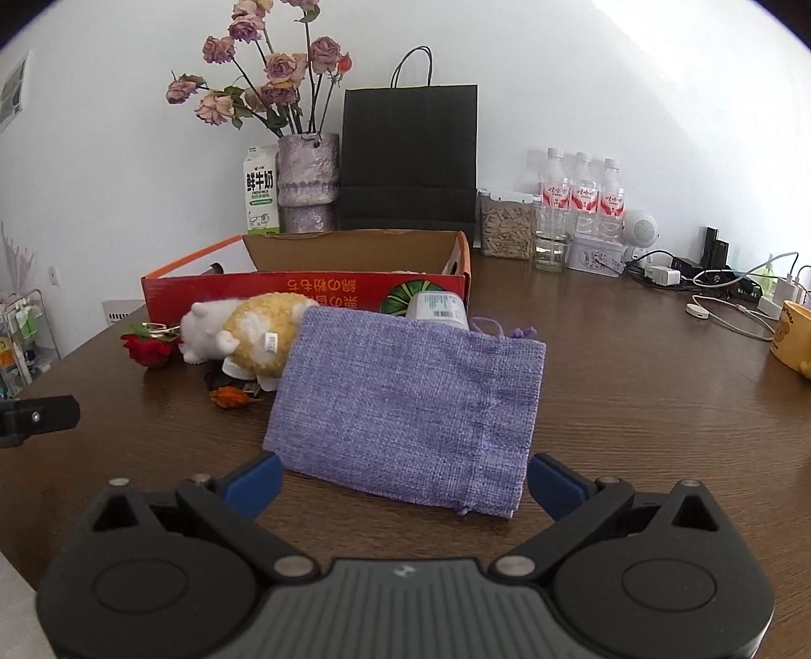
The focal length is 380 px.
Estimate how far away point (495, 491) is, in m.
0.17
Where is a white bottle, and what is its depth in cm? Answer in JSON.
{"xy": [439, 306], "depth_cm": 24.4}
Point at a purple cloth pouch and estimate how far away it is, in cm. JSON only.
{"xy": [411, 400], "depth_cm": 19.9}
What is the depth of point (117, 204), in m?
0.85
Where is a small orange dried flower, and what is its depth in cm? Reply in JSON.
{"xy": [231, 396], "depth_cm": 25.0}
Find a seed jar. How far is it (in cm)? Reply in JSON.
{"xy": [504, 225], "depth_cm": 64.8}
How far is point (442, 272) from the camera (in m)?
0.51
